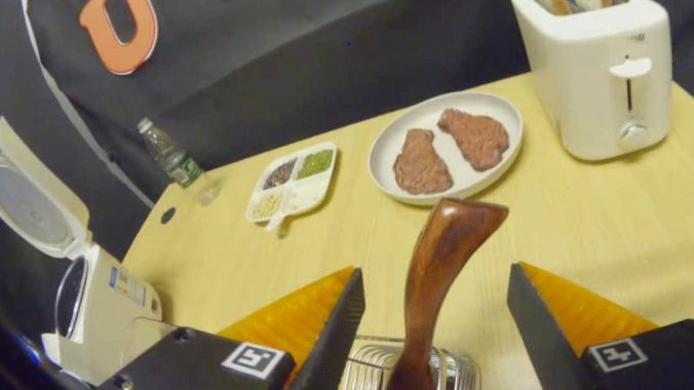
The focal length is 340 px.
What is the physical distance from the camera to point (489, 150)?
0.337 metres

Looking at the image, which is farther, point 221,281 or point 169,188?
point 169,188

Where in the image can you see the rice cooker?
[104, 296]

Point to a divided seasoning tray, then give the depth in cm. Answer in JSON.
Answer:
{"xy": [294, 177], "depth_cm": 52.5}

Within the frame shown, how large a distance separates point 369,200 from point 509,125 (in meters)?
0.200

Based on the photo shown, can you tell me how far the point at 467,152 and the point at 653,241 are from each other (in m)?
0.231

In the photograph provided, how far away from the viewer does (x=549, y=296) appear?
10.2 centimetres

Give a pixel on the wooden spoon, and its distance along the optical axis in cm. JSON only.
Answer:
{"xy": [436, 270], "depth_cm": 12.3}

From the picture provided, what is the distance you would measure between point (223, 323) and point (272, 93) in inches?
20.35

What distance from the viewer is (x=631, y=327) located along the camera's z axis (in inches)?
2.71

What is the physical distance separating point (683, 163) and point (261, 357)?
353 millimetres

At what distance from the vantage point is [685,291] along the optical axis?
13.1 cm

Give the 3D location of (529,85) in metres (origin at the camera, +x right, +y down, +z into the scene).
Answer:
(0.254, -0.173, 0.391)

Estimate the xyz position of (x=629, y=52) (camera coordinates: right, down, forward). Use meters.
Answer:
(0.202, -0.113, 0.152)

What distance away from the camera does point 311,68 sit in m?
0.609

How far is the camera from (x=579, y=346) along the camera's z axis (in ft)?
0.231

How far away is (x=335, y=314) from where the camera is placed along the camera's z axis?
0.375 feet

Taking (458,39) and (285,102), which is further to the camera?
(285,102)

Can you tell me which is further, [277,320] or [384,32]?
[384,32]

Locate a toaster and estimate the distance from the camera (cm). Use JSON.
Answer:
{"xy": [599, 69], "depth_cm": 17.5}

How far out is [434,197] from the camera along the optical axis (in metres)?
0.328

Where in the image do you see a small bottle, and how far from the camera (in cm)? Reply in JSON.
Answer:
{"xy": [170, 156], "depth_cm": 58.2}
